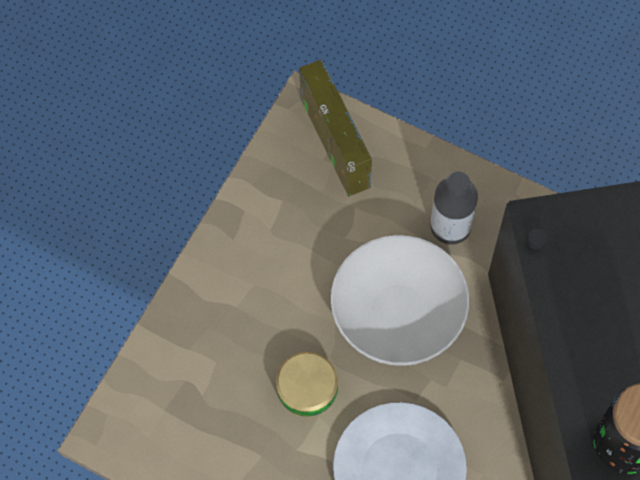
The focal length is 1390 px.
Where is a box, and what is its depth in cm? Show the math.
Pixel: (335, 128)
Opposite edges: (304, 66), (366, 189)
Apparent span = √((366 - 304)² + (189 - 66)²) = 138 px
Physical span ≈ 20.1 cm
Distance = focal length × physical span / apparent span = 1390 × 20.1 / 138 = 202.5 cm
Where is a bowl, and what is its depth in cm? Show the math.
Pixel: (400, 300)
Opposite edges: (352, 252), (447, 347)
Apparent span = √((447 - 352)² + (347 - 252)²) = 134 px
Physical span ≈ 18.9 cm
Distance = focal length × physical span / apparent span = 1390 × 18.9 / 134 = 196.1 cm
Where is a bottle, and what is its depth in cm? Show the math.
Pixel: (453, 209)
Opposite edges: (433, 204), (474, 212)
Apparent span = √((474 - 433)² + (212 - 204)²) = 42 px
Physical span ≈ 5.8 cm
Distance = focal length × physical span / apparent span = 1390 × 5.8 / 42 = 192.0 cm
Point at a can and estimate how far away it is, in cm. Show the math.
Pixel: (307, 384)
Opposite edges: (307, 352), (307, 416)
Apparent span = 416 - 352 = 64 px
Physical span ≈ 8.8 cm
Distance = focal length × physical span / apparent span = 1390 × 8.8 / 64 = 191.1 cm
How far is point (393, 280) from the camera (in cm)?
199.4
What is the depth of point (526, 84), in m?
2.965
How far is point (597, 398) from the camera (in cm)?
167.3
